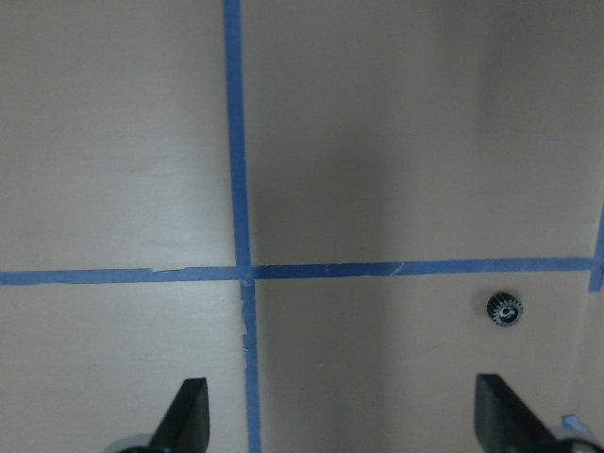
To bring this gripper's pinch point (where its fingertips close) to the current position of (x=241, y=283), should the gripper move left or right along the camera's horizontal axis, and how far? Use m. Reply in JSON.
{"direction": "left", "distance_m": 0.056}

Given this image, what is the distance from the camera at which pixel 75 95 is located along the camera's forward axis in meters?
0.27

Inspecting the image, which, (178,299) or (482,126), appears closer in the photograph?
(482,126)

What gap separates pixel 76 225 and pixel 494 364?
0.31 metres

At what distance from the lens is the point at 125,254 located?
294mm

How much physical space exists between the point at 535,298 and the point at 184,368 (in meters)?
0.26

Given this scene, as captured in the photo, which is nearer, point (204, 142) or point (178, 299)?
point (204, 142)

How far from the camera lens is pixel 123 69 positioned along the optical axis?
26.2 cm

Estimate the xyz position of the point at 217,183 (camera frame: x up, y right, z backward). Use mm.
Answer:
(29, -56, -282)

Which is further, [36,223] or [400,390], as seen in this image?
[400,390]

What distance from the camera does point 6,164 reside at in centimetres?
27.7

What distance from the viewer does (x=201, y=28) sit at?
25.7 centimetres

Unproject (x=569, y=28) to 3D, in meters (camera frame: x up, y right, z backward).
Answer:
(0.119, 0.157, -0.259)

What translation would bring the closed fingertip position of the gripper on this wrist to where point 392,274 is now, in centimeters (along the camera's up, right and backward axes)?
(2.6, 4.8, -14.0)

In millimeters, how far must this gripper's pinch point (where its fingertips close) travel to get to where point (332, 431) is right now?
201

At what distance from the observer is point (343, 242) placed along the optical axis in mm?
294

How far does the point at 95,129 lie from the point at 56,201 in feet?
0.18

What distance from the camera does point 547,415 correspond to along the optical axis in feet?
1.09

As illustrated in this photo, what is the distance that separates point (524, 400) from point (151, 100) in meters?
0.34

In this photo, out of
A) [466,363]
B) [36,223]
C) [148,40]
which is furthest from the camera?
[466,363]

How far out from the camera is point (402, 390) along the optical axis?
1.069 feet

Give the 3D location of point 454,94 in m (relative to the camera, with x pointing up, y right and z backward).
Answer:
(0.082, 0.092, -0.268)

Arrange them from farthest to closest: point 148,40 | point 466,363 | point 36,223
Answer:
point 466,363 > point 36,223 > point 148,40

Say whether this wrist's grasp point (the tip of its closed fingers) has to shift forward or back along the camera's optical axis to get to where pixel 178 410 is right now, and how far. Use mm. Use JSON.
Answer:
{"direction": "back", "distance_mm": 37}

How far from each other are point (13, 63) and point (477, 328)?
1.137ft

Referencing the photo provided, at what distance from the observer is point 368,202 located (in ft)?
0.94

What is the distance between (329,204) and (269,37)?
10.8 centimetres
